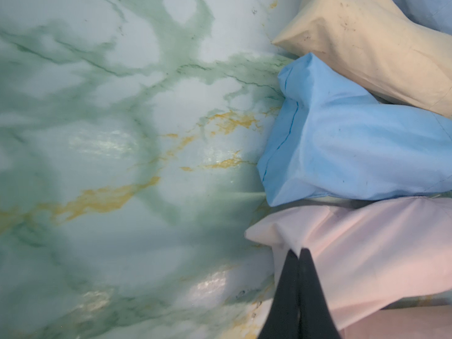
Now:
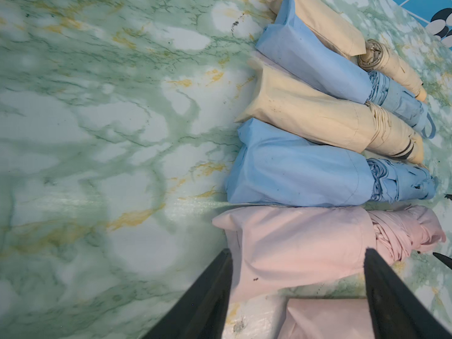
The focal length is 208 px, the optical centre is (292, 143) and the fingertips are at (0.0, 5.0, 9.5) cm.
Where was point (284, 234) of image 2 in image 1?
[351, 249]
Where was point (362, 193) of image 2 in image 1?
out of view
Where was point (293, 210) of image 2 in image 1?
[361, 211]
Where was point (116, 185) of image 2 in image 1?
[67, 142]
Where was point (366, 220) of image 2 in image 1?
out of view
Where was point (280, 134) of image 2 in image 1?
[347, 85]
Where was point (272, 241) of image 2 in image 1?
[338, 264]
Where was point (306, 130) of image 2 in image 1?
[386, 73]
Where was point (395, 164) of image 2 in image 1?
out of view
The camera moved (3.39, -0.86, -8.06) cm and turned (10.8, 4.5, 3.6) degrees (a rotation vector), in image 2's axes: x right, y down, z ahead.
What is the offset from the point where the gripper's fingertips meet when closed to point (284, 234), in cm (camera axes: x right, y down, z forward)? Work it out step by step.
Same point in image 1: (351, 249)
Lens distortion: small
With the camera's turn undone = (351, 249) rotated by (-10.8, -4.5, -3.6) degrees = (348, 297)
Parallax in x = 348 − 284 = 64 px
Pixels from centre = 348 − 292 = 56 px
Depth = (focal length × move right − pixels from centre × move ahead) ÷ parallax = (208 × 3.39 − 56 × (-8.06)) ÷ 64 = (705.12 − (-451.36)) ÷ 64 = 1156.48 ÷ 64 = 18.1 cm
Right of the camera ≈ -0.8 cm
Down from the camera ≈ 7.4 cm
Offset = (right, down, depth) − fingertips = (-0.8, 7.4, 18.1) − (0.0, 5.0, 9.5) = (-0.8, 2.4, 8.6) cm
Is that point where the fingertips would close? no
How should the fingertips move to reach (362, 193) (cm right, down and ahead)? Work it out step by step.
Same point in image 1: out of view, so can't triangulate
Estimated depth ≈ 23.7 cm
Right of the camera ≈ 7.9 cm
Down from the camera ≈ 5.4 cm
Offset = (right, down, depth) − fingertips = (7.9, 5.4, 23.7) − (0.0, 5.0, 9.5) = (7.9, 0.4, 14.2) cm
Is that point where the fingertips would close? no
